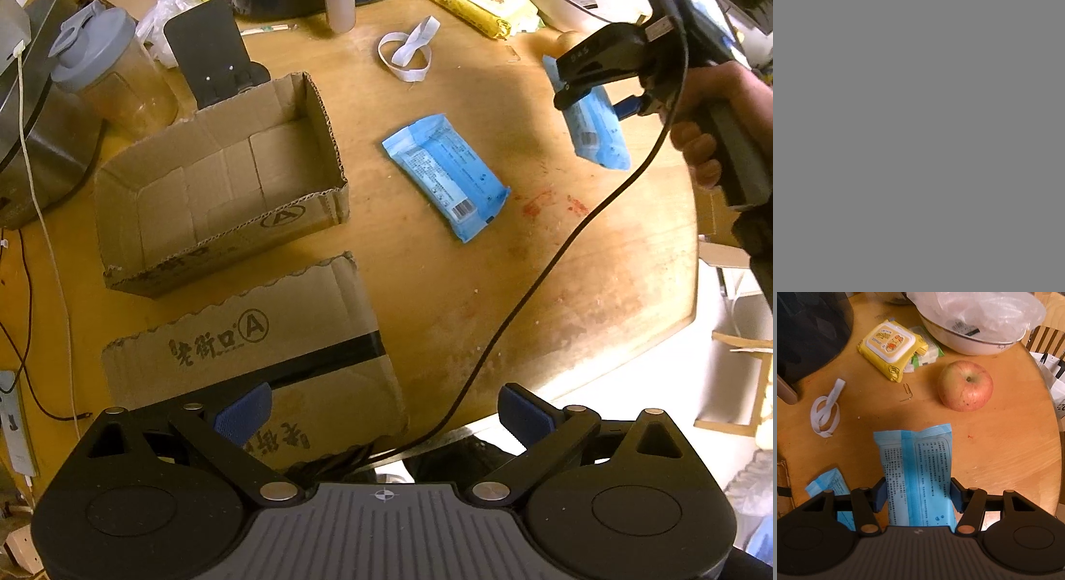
Q: Depth estimate for the round wooden bench at (1007, 447), please. Answer in a sentence.
A: Seen from the camera, the round wooden bench at (1007, 447) lies at a depth of 23.9 cm.
Q: Is the blue plastic tissue packet at (918, 469) less than 30 cm away from where the picture was taken? (yes/no)
A: Yes.
Q: Which would the camera see as farther away: point (1033, 516) or point (878, 403)? Tell me briefly.
A: For point (1033, 516) versus point (878, 403), the deeper object is point (878, 403).
Q: How far away does point (1015, 375) sit from the point where this was shot? Tell me briefly.
A: Looking through the camera, point (1015, 375) is about 26.8 cm away.
Q: What is the direct line distance between the blue plastic tissue packet at (918, 469) and the round wooden bench at (1007, 447)? Answer in a sentence.
A: The estimated distance from the round wooden bench at (1007, 447) to the blue plastic tissue packet at (918, 469) is 17.7 cm.
Q: Looking at this photo, what's the depth of point (844, 414)? Answer in a sentence.
A: The estimated depth of point (844, 414) from the camera is 26.0 cm.
Q: Could you tell me how far apart point (835, 458) and point (878, 403) really are? Tell me briefly.
A: From point (835, 458) to point (878, 403) it is 11.7 cm.
Q: Distance of point (988, 417) from the lens? Answer in a sentence.
A: Relative to the camera, point (988, 417) sits at a depth of 25.1 cm.
